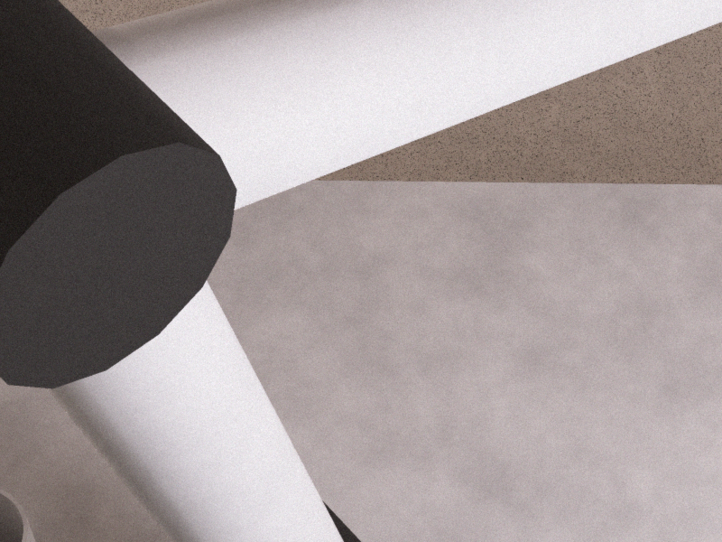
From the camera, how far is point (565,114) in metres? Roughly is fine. about 2.2 metres
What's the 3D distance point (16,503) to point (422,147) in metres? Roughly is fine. about 1.2 metres
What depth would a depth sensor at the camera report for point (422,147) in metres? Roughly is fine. about 2.2 metres
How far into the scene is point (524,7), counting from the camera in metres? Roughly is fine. about 0.7 metres
